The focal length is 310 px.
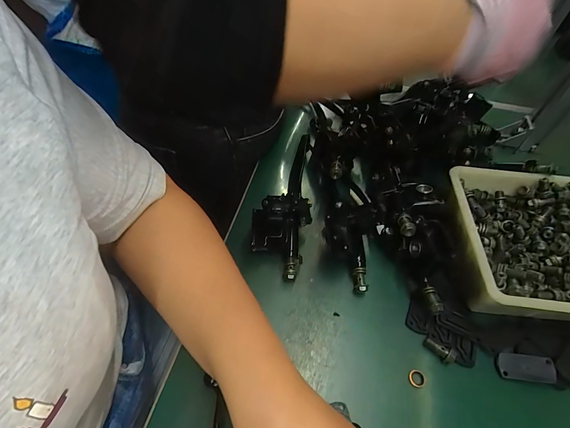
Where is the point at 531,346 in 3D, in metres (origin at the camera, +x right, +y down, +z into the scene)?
(0.246, 0.132, 0.301)

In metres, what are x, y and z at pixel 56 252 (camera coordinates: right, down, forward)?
(-0.112, 0.019, 0.151)

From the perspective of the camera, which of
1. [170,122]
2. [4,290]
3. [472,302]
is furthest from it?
[170,122]

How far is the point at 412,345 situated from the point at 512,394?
95 mm

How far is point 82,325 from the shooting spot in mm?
156

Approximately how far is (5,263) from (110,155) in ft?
0.370

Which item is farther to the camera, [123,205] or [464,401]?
[464,401]

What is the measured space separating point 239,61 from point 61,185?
0.510 feet

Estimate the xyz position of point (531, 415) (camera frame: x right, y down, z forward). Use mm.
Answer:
(227, 185, 278)

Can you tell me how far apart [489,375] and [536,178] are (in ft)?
0.757

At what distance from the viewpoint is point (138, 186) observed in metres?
0.250

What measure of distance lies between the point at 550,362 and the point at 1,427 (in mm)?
405

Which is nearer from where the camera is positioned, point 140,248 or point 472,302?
point 140,248

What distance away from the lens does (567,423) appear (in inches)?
10.78

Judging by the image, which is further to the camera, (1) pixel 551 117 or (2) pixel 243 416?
(1) pixel 551 117

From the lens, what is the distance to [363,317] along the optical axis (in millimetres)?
328

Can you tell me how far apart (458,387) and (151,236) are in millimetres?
321

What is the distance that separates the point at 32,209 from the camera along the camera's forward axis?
0.471 feet

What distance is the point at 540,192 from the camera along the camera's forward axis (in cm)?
35.7

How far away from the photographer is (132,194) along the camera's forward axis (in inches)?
9.64

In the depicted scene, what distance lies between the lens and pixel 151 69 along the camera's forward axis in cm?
30.7

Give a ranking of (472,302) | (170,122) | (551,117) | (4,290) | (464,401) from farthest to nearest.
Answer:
1. (551,117)
2. (170,122)
3. (472,302)
4. (464,401)
5. (4,290)

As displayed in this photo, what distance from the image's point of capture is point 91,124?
0.709ft
